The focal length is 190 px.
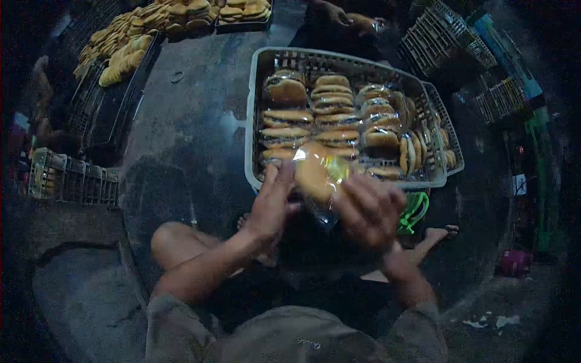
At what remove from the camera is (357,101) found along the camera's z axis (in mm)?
519

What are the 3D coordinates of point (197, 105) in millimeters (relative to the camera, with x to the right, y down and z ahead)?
(-463, -408, 769)

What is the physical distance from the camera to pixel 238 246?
0.245 metres

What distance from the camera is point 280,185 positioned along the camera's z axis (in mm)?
232

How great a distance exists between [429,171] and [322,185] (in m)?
0.462

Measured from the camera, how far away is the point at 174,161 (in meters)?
0.733

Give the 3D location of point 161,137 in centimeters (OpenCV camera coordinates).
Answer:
(-64.6, -25.6, 73.9)

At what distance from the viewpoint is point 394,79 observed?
0.498 m

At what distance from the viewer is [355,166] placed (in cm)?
48.0

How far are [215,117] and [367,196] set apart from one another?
2.613 feet

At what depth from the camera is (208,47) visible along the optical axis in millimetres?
792

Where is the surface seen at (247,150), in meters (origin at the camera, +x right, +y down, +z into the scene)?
(-0.090, -0.080, 0.378)

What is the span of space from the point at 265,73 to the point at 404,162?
49.1 centimetres

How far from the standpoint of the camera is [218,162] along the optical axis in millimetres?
747

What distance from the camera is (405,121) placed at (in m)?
0.509
